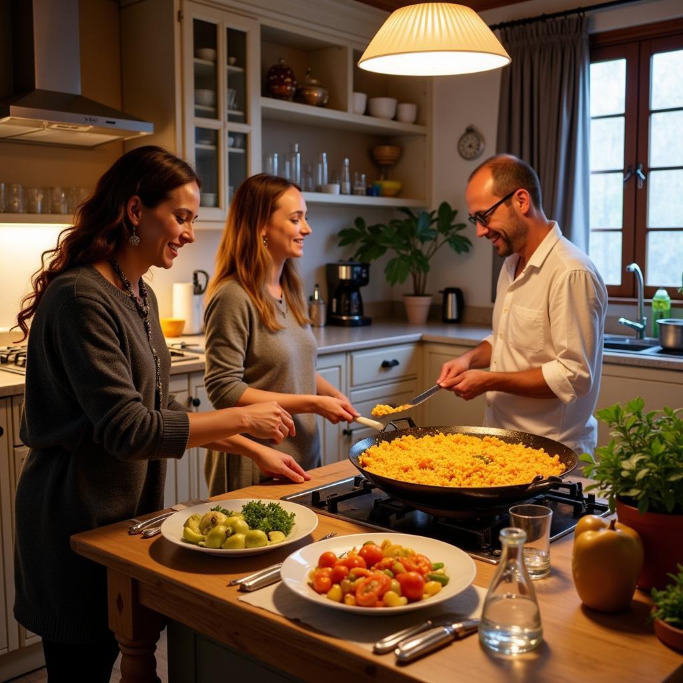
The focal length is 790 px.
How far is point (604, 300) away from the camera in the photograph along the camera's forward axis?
2451 millimetres

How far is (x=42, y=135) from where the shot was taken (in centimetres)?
336

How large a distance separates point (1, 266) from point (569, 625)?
3.05 metres

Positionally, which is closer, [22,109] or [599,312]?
[599,312]

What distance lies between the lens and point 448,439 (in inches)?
76.1

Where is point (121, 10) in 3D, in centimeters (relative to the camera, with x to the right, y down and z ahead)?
(-106, -160, 385)

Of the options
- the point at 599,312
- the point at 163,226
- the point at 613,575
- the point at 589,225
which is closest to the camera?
the point at 613,575

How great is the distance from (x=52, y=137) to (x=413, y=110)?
7.68ft

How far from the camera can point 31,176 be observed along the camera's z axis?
3549mm

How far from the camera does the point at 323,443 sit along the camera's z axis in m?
3.88

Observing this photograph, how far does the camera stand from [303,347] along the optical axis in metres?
2.48

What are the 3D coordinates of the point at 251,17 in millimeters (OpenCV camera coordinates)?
(-437, -1580, 3869)

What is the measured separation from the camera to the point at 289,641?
121 centimetres

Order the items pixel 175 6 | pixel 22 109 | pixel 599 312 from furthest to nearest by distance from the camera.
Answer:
1. pixel 175 6
2. pixel 22 109
3. pixel 599 312

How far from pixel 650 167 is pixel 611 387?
1367 mm

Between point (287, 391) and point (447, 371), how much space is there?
570 mm

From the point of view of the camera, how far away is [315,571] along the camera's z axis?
4.22ft

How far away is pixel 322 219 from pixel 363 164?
21.9 inches

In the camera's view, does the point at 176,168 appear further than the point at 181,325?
No

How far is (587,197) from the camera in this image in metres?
4.27

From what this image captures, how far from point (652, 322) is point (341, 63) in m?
2.22

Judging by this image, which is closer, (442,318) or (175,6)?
(175,6)

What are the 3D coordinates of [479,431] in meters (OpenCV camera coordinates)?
(0.35, 0.23, 2.02)
